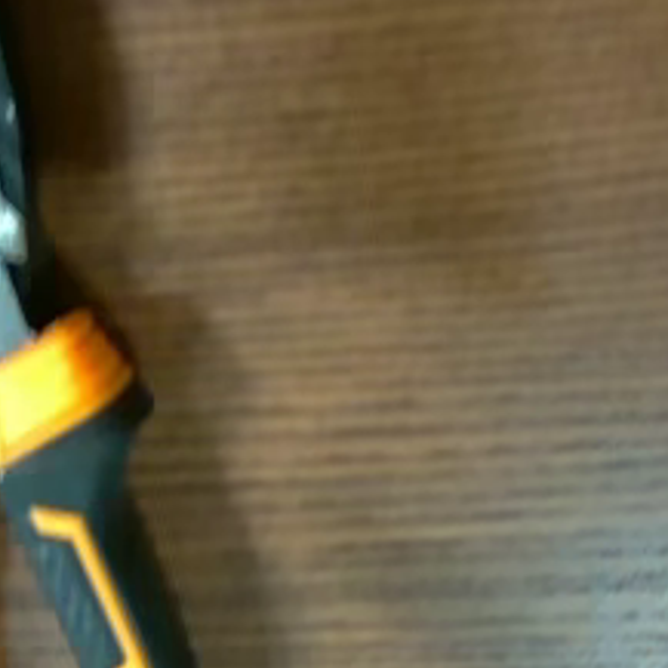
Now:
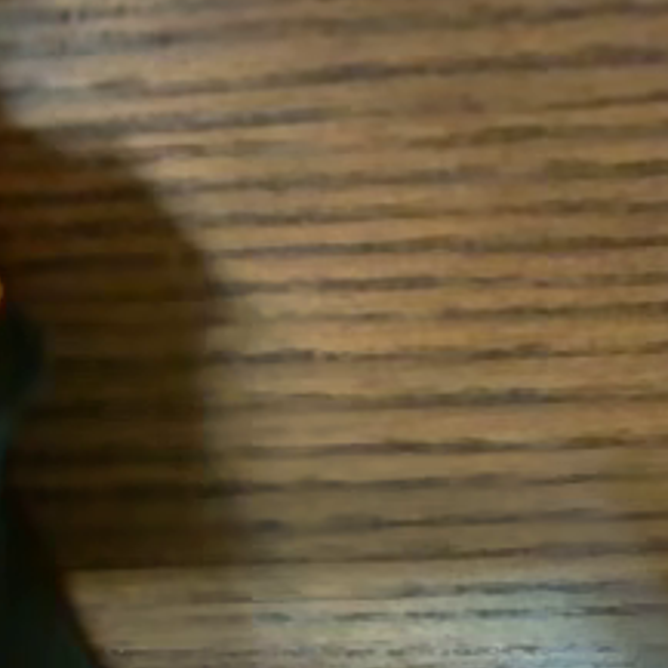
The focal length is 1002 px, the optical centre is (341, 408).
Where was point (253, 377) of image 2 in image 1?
[258, 420]
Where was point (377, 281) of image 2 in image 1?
[322, 367]
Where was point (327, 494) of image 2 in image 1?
[300, 487]
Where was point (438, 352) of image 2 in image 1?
[356, 405]
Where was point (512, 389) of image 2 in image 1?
[396, 424]
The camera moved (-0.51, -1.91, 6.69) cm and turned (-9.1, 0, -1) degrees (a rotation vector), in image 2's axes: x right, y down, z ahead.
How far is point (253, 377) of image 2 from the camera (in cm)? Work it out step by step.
In image 1: (258, 420)
Lens distortion: small
Corrected for the turn = (258, 420) rotated by (9.1, 0, 1) degrees = (258, 258)
Shift in y = 258 - 377 = -119 px
Pixels from centre = 258 - 408 = -150 px
Depth = (focal length * move down - pixels from centre * move ahead) / shift = (1002 * (-1.91) - (-150) * 6.69) / (-119) = (-1913.82 - (-1003.5)) / (-119) = -910.32 / (-119) = 7.6 cm
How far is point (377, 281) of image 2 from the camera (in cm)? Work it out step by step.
In image 1: (322, 367)
Lens distortion: small
Corrected for the turn = (322, 367) rotated by (9.1, 0, 1) degrees = (324, 205)
Shift in y = 205 - 281 = -76 px
Pixels from centre = 205 - 408 = -203 px
Depth = (focal length * move down - pixels from centre * move ahead) / shift = (1002 * (-1.91) - (-203) * 6.69) / (-76) = (-1913.82 - (-1358.07)) / (-76) = -555.75 / (-76) = 7.3 cm
